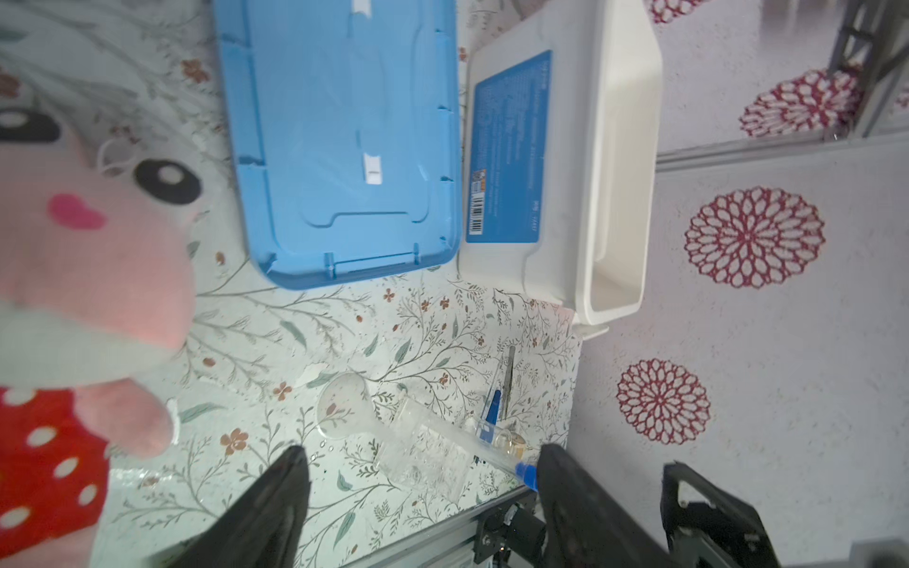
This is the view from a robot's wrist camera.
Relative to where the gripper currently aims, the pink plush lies 5 inches to the left and 1 inch up.
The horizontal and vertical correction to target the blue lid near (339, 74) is 3 inches to the left and 5 inches up.
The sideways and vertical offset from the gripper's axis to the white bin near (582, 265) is 6 inches to the right and 1 inch down.
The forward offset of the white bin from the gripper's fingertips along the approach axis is 8 inches.
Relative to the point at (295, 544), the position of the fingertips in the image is higher.
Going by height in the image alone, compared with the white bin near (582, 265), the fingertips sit lower.
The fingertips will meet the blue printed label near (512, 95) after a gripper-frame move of 4 inches to the right, 4 inches up and 13 inches forward.
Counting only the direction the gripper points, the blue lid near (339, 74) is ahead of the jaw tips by 10 inches.
